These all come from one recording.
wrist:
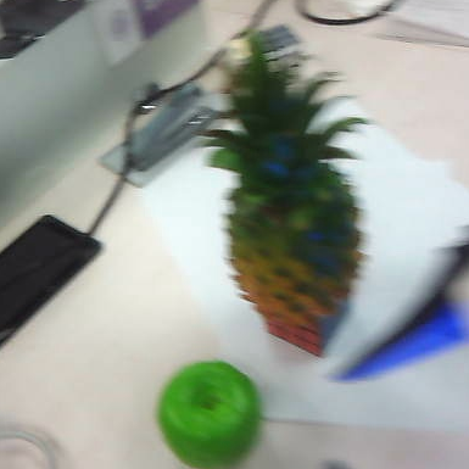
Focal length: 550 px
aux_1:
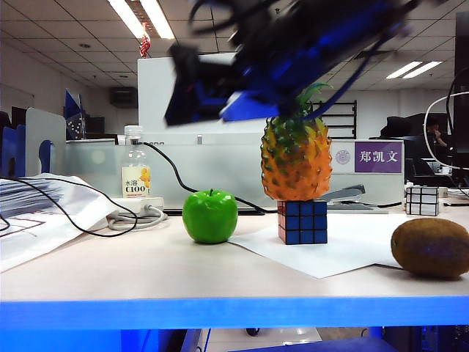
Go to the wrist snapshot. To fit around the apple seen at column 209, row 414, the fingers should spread 77 mm.
